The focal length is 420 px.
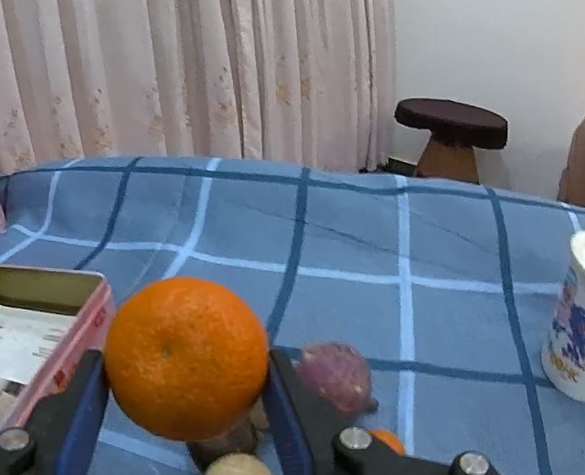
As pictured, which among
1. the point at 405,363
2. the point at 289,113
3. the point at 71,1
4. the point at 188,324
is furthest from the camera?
the point at 289,113

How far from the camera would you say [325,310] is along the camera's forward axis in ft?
1.087

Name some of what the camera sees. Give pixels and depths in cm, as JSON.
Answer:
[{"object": "large orange", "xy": [186, 357], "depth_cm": 9.4}]

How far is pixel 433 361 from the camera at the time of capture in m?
0.281

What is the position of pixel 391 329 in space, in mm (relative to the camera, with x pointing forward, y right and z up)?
(312, 80, -69)

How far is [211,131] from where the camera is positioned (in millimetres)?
1489

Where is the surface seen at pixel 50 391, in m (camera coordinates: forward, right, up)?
(0.199, -0.138, -0.092)

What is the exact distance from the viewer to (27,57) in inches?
35.36

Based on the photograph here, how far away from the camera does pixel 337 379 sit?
0.213 metres

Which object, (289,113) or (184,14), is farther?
(289,113)

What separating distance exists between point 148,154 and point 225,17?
1.942ft

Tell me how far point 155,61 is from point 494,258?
4.062 ft

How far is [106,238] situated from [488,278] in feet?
1.295

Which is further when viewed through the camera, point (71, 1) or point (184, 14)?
point (184, 14)

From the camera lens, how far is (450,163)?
197.4 cm

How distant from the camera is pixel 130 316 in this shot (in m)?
0.101

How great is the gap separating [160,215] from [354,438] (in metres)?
0.389

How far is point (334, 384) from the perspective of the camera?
211 millimetres
